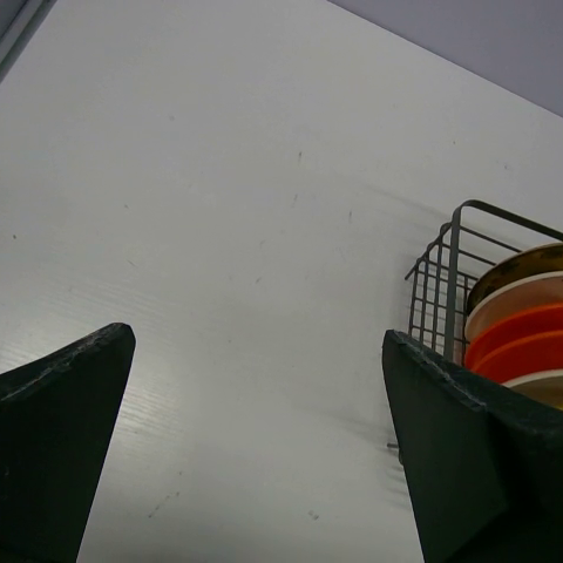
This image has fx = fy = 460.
Alignment check: must the cream plate located at 548,287 move left or right in the picture to be in line with the fixed gripper?
left

On which side of the orange plate located at 561,348 does the gripper appear in the picture, right or left?
left

Is 5.7 cm forward too far, in the sense that the gripper's fingertips would go past the orange plate located at 561,348? Write 1 for yes and 0 for no.
0

